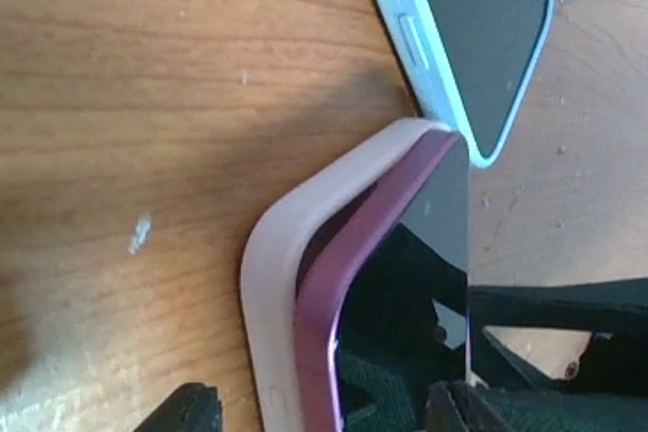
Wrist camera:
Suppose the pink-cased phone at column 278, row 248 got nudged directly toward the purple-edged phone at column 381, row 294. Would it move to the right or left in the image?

right

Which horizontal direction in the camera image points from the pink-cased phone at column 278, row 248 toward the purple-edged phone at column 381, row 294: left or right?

right

